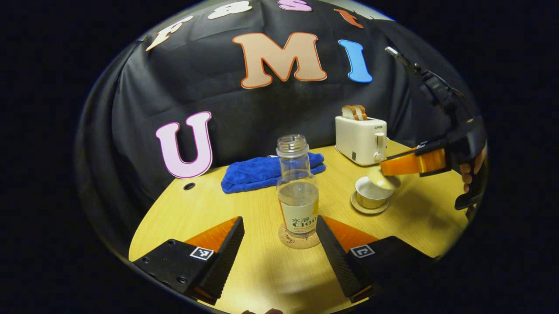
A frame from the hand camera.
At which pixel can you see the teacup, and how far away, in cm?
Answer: (x=370, y=194), 24.2 cm
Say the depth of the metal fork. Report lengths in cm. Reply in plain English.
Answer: I can't see the metal fork here.
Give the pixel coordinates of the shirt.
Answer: I don't see the shirt anywhere in the frame.
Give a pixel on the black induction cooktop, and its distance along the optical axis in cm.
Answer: I don't see the black induction cooktop anywhere in the frame.
